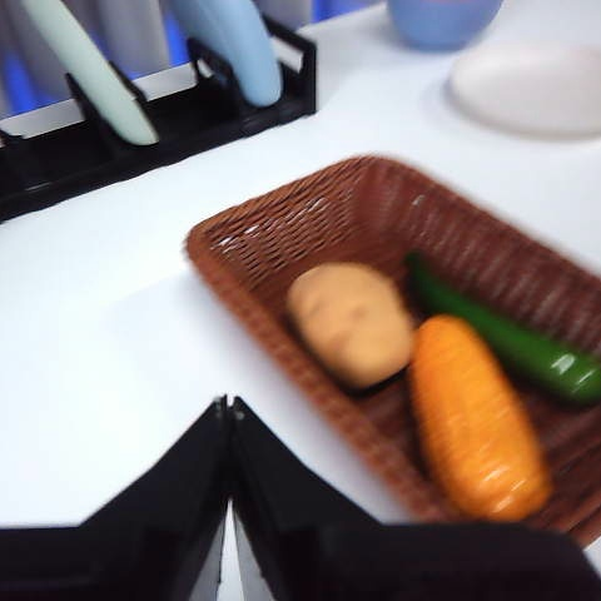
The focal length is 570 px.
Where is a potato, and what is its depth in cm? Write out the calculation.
Position in the image: (351, 318)
Edge pixels: (307, 344), (400, 297)
Size in the image = sqrt((400 - 307)^2 + (344 - 297)^2) = 104 px
True size ≈ 6.5 cm
Distance from the camera = focal length * true size / size in the image = 570 * 6.5 / 104 = 35.6 cm
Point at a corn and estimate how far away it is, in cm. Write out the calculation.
Position in the image: (482, 451)
Edge pixels: (421, 441), (519, 400)
Size in the image = sqrt((519 - 421)^2 + (441 - 400)^2) = 106 px
True size ≈ 5.6 cm
Distance from the camera = focal length * true size / size in the image = 570 * 5.6 / 106 = 30.1 cm
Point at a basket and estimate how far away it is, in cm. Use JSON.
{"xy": [367, 209], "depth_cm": 46.2}
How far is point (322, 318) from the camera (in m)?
0.340
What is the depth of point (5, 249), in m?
0.529
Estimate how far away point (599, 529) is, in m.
0.245
